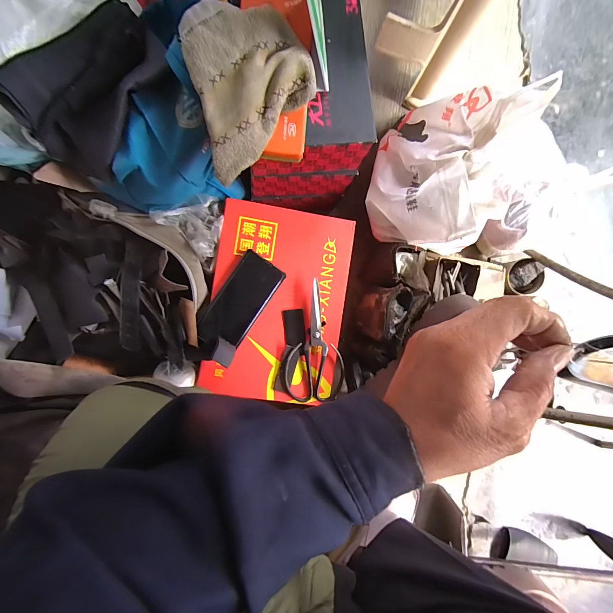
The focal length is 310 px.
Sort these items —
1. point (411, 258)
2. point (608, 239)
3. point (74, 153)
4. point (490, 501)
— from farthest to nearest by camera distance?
point (608, 239)
point (490, 501)
point (411, 258)
point (74, 153)

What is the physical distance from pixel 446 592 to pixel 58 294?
2.359ft

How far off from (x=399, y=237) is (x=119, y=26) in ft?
1.559

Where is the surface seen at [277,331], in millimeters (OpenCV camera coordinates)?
(-50, 41, 505)

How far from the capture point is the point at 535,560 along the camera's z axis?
0.658 meters

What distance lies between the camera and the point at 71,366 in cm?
47.9

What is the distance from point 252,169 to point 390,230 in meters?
0.257

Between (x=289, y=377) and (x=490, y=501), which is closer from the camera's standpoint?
(x=289, y=377)

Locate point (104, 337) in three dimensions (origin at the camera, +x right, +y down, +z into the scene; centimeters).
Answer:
(-32.4, 5.0, 47.7)

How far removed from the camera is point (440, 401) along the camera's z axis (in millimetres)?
180

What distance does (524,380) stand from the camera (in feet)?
0.614

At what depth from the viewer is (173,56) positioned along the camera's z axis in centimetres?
34.8

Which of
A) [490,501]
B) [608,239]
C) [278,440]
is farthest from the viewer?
[608,239]

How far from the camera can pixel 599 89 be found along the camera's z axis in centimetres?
73.1

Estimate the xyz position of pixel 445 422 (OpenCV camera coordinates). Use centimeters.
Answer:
(7.9, 6.7, 17.9)

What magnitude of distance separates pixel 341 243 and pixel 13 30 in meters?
0.477

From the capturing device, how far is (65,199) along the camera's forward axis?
1.484 ft

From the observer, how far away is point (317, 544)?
169mm

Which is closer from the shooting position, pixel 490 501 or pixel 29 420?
pixel 29 420

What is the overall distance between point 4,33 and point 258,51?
11.44 inches

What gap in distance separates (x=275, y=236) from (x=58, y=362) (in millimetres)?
408

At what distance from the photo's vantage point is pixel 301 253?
1.698 ft

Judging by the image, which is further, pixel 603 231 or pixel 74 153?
pixel 603 231
